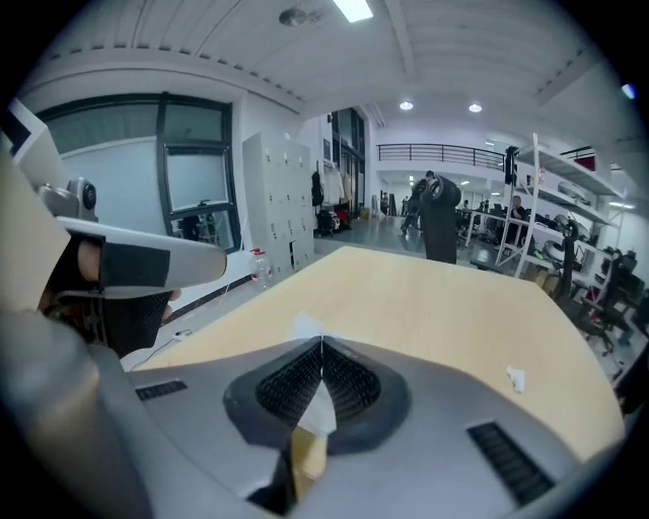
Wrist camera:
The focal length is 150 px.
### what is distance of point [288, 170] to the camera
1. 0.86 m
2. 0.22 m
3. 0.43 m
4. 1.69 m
4

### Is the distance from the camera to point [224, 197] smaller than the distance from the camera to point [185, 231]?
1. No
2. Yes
1

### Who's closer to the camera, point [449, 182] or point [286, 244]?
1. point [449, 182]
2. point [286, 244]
1

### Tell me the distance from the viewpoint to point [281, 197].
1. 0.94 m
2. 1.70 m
2

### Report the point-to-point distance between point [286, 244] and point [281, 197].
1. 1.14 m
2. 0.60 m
2

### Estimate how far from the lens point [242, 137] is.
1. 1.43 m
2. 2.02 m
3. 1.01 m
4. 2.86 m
1

